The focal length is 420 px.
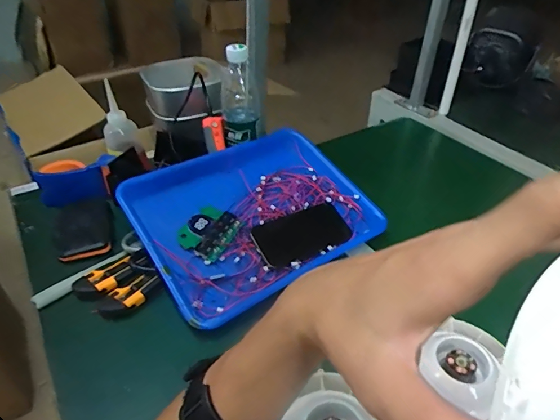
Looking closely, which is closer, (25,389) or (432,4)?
(432,4)

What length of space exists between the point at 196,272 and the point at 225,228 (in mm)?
79

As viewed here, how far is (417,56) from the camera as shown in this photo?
959 mm

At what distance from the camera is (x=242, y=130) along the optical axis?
0.70m

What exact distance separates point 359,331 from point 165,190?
502 mm

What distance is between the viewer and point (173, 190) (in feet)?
2.09

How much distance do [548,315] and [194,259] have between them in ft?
1.56

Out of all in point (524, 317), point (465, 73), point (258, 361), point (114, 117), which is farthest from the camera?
point (465, 73)

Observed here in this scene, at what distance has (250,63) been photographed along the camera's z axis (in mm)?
674

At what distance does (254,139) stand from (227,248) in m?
0.21

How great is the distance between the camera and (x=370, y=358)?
0.17m

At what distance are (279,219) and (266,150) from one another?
0.14 meters

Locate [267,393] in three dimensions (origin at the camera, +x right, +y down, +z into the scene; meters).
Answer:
(-0.007, 0.111, 0.255)

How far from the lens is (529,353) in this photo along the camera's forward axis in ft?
0.41

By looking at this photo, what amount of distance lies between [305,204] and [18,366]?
3.390ft

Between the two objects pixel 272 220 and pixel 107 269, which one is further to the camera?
pixel 272 220

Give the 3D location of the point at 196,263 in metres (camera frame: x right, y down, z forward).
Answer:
(-0.109, 0.070, 0.556)

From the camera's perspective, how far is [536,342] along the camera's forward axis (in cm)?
12.4

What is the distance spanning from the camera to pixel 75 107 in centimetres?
122.2

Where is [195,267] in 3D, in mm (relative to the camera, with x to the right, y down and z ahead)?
(-110, 75, 552)

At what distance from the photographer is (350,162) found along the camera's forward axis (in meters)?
0.99

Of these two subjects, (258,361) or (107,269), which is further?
(107,269)

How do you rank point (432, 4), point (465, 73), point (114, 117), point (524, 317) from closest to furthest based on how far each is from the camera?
point (524, 317) → point (114, 117) → point (432, 4) → point (465, 73)
